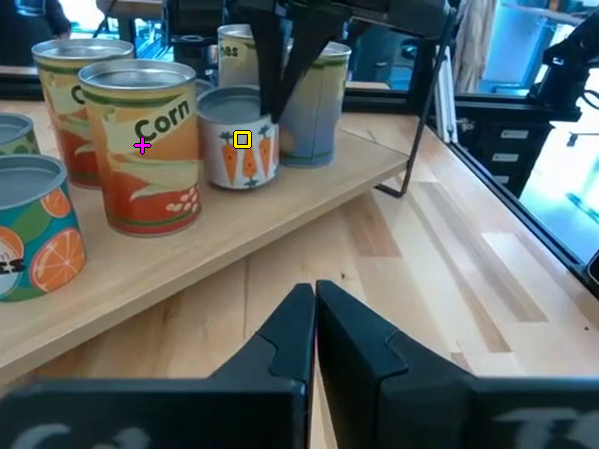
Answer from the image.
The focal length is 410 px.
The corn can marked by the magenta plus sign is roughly 6.2 centimeters across.
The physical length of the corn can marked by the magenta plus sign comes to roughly 11.2 centimeters.
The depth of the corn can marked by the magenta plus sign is 23.4 centimeters.
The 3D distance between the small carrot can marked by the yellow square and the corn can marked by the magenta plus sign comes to 8.3 centimeters.
